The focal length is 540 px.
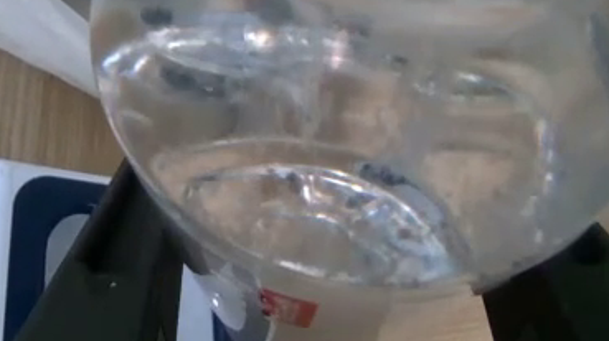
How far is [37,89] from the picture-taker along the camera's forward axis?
0.231m

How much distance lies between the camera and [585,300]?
8.0cm

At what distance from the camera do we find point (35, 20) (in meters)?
0.165

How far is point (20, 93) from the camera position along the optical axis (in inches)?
8.82

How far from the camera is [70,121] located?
9.55 inches

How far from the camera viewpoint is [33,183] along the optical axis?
6.31 inches

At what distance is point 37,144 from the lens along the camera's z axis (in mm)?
226

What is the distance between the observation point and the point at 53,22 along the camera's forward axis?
0.547ft
